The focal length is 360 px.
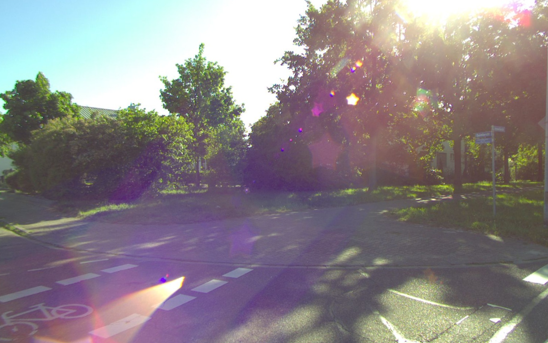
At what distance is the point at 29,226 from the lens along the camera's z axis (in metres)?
8.98

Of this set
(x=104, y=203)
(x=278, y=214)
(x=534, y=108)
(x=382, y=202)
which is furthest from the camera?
(x=534, y=108)

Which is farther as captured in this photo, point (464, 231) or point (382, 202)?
point (382, 202)

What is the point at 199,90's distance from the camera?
25905 mm

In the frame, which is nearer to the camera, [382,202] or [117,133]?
[117,133]

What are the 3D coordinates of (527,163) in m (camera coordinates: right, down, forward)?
(36.72, -1.18, 54.00)

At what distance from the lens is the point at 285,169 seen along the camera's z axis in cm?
2056

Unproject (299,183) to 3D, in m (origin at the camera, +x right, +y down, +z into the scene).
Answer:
(1.50, 0.64, 21.21)

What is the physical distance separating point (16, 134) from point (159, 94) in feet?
33.1

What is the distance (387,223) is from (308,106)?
11.1 meters

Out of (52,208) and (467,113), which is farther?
(467,113)

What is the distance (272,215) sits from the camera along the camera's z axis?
1111cm

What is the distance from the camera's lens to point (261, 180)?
20.8 m

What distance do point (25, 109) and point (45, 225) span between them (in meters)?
13.1

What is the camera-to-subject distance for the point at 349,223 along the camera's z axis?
9789 mm

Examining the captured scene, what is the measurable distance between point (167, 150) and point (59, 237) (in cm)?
751

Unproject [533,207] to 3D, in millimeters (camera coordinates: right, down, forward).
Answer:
(9026, 1212, 12953)

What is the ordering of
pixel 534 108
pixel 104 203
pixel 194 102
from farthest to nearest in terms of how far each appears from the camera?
pixel 194 102 → pixel 534 108 → pixel 104 203

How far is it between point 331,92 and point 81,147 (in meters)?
11.6

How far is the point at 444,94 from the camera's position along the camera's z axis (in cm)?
1993

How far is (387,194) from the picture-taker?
717 inches

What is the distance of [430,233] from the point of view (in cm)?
856

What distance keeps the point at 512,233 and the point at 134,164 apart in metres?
12.7
